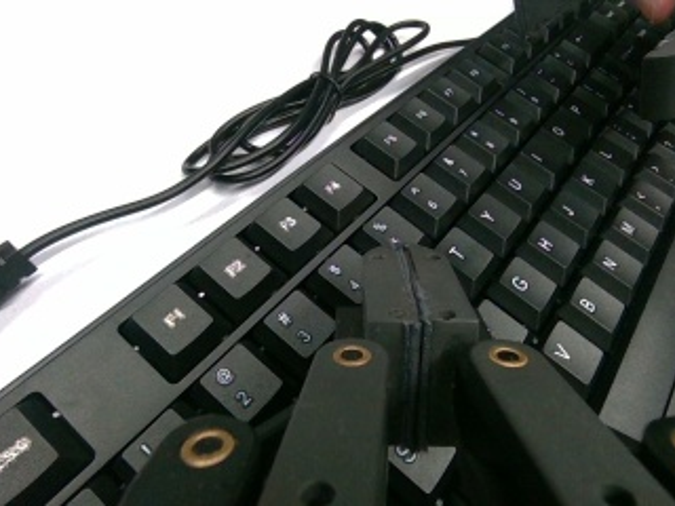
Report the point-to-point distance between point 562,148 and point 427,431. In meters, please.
0.126 m
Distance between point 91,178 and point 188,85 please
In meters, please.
0.057 m
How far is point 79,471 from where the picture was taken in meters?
0.090 m
